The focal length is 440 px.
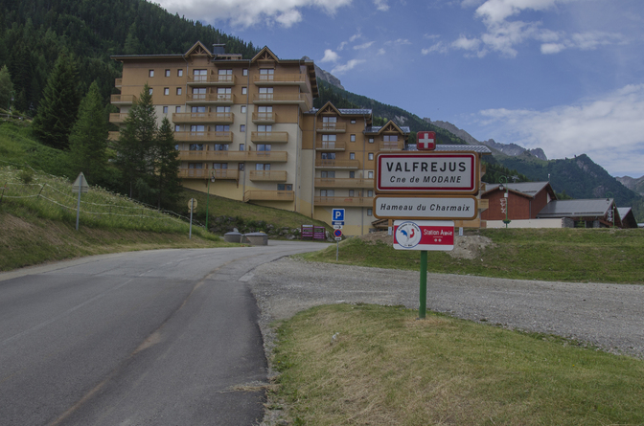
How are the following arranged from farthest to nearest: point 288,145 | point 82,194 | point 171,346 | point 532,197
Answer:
point 288,145 → point 532,197 → point 82,194 → point 171,346

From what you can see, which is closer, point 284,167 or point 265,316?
point 265,316

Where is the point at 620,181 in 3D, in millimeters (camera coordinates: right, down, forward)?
(2198, -236, 3282)

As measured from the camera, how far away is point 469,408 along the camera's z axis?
3.90 m

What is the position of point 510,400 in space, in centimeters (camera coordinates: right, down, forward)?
(161, 160, 387)

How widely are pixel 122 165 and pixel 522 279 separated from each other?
49.6 metres

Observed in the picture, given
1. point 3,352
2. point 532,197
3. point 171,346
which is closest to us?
point 3,352

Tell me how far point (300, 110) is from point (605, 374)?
65.3 meters

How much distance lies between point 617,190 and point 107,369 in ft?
21.7

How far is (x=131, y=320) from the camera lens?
9.30 meters

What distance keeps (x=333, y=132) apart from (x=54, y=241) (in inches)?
2021

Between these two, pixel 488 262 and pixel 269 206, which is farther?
pixel 269 206

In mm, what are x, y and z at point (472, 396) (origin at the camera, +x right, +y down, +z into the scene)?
(1370, 1665, 4096)

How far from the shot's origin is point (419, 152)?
296 inches

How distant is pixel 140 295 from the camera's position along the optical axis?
12080 mm

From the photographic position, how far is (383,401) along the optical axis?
4.56 metres

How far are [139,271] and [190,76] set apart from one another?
185 feet

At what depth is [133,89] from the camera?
67274 mm

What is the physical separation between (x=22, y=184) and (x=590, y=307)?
19.7 metres

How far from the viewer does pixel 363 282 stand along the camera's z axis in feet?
57.6

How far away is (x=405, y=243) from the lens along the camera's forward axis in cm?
756

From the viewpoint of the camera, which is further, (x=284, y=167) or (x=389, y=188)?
(x=284, y=167)

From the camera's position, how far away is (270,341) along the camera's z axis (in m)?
8.56
